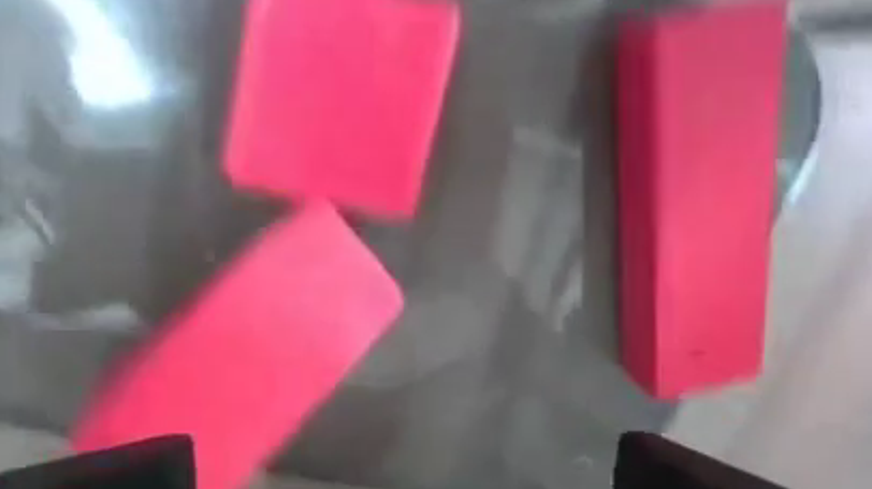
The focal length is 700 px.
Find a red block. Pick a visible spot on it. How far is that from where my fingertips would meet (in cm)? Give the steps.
Where the fingertips would meet: at (406, 468), depth ≈ 11.0 cm
Red block: at (351, 37), depth ≈ 10.1 cm
Ahead = object depth − fingertip depth = 10.1 − 11.0 = -0.9 cm
Right of the fingertips ≈ -0.9 cm
Down from the fingertips ≈ -6.4 cm
Total distance = √(ahead² + right² + down²) = √((-0.9)² + (-0.9)² + (-6.4)²) = 6.5 cm
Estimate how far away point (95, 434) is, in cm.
12.1
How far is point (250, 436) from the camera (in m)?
0.12
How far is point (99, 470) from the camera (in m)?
0.09
